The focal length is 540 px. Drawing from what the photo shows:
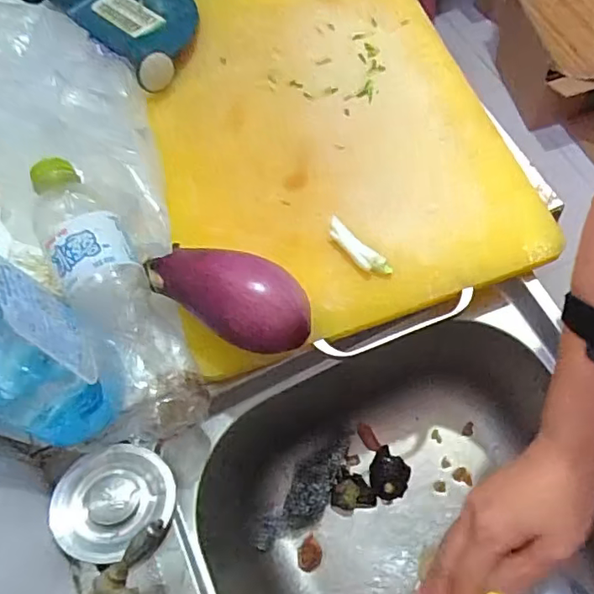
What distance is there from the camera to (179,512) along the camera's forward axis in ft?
1.420

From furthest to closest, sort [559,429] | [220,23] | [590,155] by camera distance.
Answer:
[590,155], [220,23], [559,429]

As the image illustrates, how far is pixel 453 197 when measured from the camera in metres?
0.471

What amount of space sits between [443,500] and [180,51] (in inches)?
21.25

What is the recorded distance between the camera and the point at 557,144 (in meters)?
1.452

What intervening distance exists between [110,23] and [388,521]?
1.993ft

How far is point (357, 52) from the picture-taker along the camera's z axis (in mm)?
567

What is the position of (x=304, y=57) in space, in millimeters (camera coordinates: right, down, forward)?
(10, -244, 567)

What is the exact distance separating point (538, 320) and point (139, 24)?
51.0 cm

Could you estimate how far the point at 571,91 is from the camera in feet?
4.233

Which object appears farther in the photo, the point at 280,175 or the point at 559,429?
the point at 280,175

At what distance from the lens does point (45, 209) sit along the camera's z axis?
1.442ft

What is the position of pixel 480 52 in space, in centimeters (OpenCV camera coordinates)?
(58.1, -76.7, 166.4)

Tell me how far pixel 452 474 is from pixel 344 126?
14.83 inches

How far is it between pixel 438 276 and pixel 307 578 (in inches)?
13.15

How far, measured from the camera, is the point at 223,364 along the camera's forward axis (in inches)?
17.16

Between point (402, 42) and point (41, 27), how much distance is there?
0.361 m

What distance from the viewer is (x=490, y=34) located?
1683 mm

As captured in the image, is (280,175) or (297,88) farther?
(297,88)

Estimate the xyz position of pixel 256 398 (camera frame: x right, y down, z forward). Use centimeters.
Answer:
(-3.2, 8.7, 46.5)

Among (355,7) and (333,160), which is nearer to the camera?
(333,160)

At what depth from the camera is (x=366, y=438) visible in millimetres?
585

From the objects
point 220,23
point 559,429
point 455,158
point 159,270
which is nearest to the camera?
point 559,429
